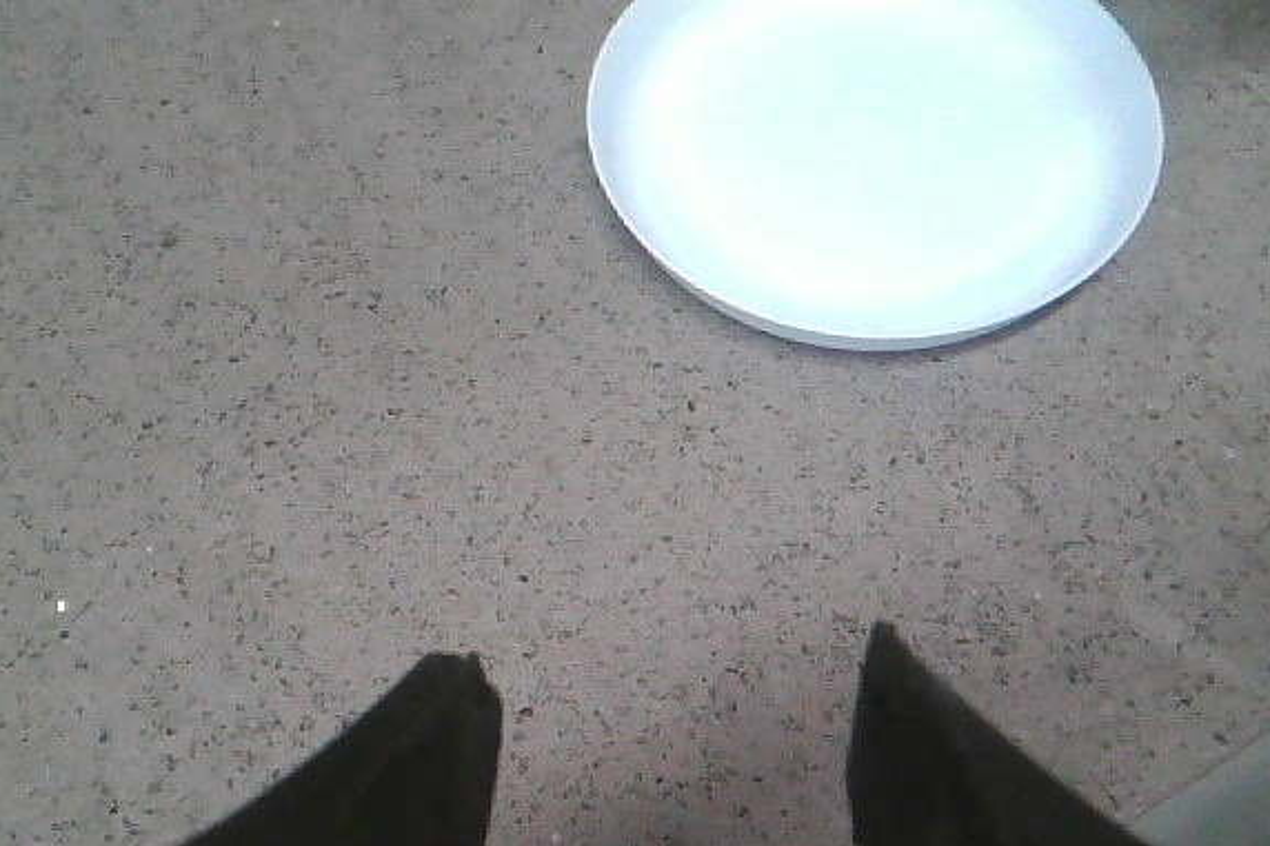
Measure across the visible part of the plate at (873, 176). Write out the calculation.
Actual size ≈ 17.5 cm
Edge pixels: (598, 175), (1157, 175)
Size in pixels = 1157 − 598 = 559 px
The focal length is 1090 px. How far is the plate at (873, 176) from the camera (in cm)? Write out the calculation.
Depth = focal length × actual size ÷ size in pixels = 1090 × 17.5 ÷ 559 = 34.1 cm
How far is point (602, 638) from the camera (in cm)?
29.4
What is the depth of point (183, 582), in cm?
30.3
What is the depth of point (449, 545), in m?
0.31
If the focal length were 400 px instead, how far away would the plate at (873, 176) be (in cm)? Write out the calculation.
Depth = focal length × actual size ÷ size in pixels = 400 × 17.5 ÷ 559 = 12.5 cm
